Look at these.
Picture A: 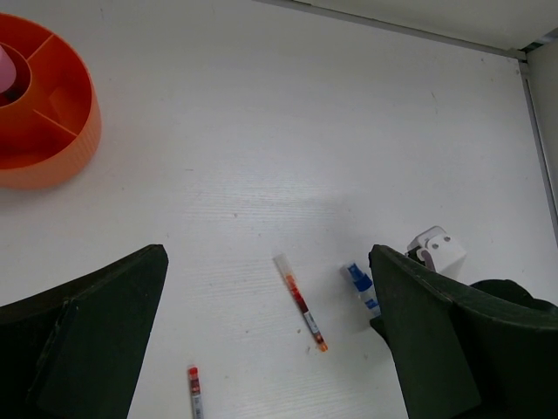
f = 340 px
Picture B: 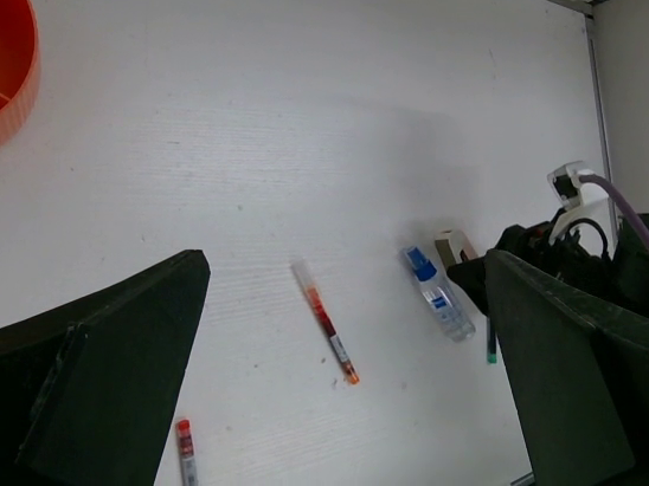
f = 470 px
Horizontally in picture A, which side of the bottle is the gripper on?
left
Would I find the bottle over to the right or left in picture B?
right
